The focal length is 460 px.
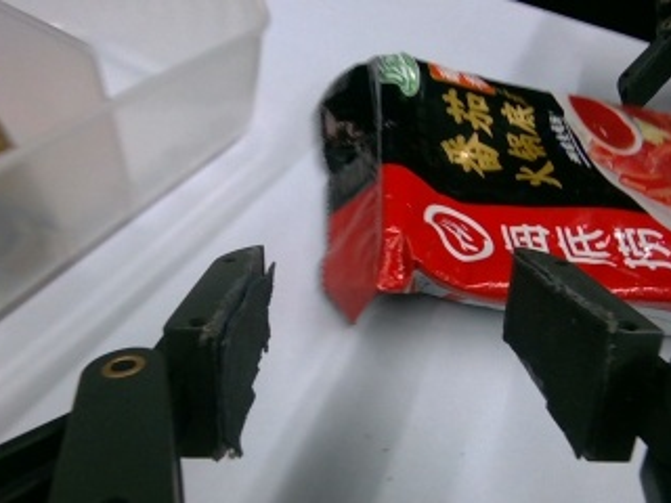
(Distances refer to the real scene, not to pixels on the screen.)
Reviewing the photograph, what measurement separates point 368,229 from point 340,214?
0.027 meters

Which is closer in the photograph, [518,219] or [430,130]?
[518,219]

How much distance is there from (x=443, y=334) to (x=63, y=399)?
0.117m

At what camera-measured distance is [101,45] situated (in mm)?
243

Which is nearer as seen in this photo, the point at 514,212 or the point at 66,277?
the point at 66,277

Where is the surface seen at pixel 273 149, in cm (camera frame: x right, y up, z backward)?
(-2.8, 4.6, -20.9)

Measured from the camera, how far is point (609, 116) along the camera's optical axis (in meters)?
0.222

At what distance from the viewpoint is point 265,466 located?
0.401ft

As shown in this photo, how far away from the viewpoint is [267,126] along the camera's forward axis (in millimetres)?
220

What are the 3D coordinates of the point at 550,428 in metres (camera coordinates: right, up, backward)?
(0.068, -0.056, -0.141)

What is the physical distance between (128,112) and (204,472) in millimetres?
105

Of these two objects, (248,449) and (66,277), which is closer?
(248,449)

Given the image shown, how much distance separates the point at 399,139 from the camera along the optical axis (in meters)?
0.177

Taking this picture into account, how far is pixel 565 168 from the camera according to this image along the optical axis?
188 millimetres

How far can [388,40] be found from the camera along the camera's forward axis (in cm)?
29.9

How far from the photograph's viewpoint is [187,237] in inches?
6.62

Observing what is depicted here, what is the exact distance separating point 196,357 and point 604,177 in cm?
18.7
